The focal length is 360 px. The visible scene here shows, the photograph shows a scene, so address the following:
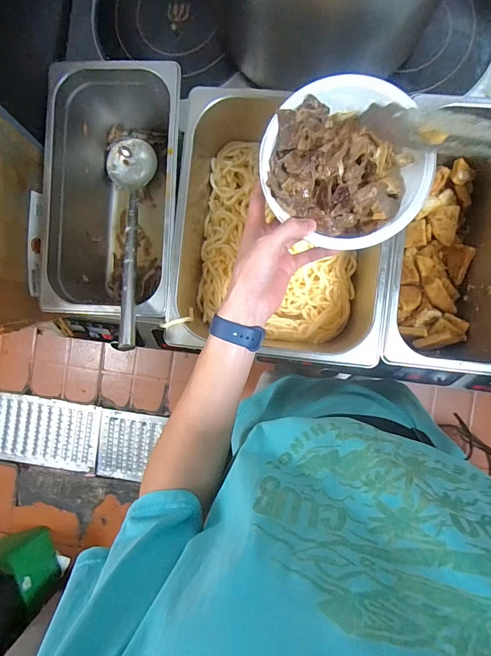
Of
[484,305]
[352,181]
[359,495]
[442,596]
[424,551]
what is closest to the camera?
[442,596]

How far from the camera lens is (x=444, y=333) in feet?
1.601

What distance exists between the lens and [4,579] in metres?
1.155

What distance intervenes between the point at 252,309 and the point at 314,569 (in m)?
0.230

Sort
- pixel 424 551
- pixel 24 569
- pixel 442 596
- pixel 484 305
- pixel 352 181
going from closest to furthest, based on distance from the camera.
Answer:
pixel 442 596
pixel 424 551
pixel 352 181
pixel 484 305
pixel 24 569

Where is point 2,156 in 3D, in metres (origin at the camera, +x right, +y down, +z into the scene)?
(-0.300, -0.211, 0.439)

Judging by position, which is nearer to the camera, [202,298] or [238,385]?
[238,385]

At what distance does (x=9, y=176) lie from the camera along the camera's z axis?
0.454 meters

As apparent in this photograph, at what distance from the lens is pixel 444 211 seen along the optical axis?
20.69 inches

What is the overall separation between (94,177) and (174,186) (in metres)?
0.190

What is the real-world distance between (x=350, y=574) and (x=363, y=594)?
0.013 m

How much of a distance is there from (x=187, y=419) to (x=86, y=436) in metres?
1.397

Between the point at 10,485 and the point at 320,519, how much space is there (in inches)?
71.01

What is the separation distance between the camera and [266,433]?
37.6cm

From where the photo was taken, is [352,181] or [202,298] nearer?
[352,181]

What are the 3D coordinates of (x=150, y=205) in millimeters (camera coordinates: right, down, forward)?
(-161, -208, 604)

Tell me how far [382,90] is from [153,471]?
457 millimetres

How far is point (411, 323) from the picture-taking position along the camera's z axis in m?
0.520

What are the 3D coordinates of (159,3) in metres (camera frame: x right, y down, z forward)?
(-0.144, -0.541, 0.594)

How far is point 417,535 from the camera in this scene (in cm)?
23.0

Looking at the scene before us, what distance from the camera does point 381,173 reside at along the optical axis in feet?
1.264

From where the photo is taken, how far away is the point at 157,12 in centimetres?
59.7

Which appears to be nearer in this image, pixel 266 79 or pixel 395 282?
pixel 395 282
